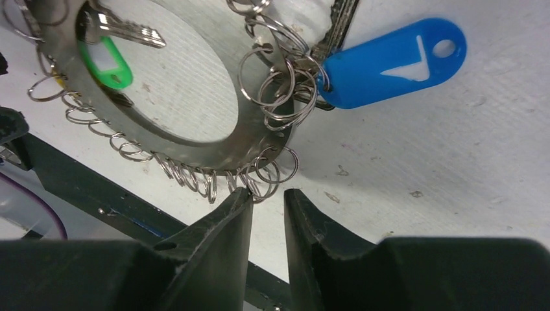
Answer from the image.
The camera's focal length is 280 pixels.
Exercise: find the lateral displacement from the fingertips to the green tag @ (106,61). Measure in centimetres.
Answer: Best guess: 8.6cm to the left.
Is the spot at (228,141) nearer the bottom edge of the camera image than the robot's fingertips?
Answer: No.
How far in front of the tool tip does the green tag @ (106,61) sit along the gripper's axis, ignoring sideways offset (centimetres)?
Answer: 5.2cm or so.
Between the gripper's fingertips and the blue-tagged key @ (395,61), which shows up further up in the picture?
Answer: In the picture, the blue-tagged key @ (395,61) appears further up.
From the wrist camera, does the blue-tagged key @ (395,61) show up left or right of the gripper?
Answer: For the blue-tagged key @ (395,61), it's right.
